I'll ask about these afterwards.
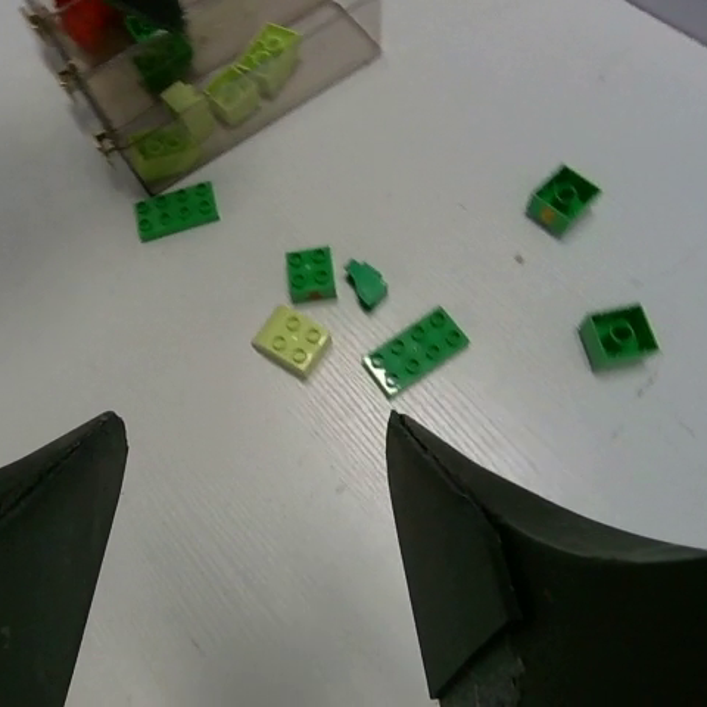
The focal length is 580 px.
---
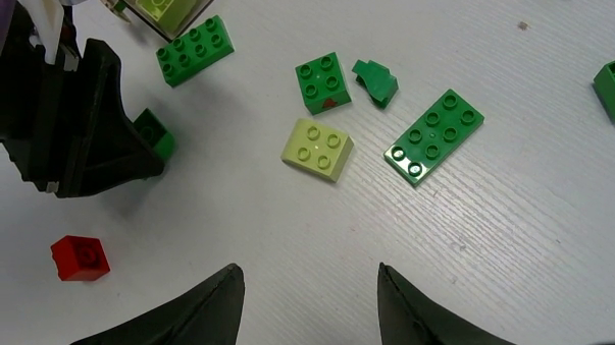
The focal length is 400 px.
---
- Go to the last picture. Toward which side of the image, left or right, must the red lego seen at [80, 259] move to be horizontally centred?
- Right.
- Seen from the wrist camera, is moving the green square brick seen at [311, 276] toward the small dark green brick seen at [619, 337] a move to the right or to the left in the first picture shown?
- Right.
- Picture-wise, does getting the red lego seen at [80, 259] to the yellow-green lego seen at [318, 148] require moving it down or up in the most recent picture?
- Up.
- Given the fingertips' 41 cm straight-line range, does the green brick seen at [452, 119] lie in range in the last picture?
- Yes.
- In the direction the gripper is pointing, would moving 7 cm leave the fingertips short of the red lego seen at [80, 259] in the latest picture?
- Yes.
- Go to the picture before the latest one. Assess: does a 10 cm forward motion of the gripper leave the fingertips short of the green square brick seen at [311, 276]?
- Yes.
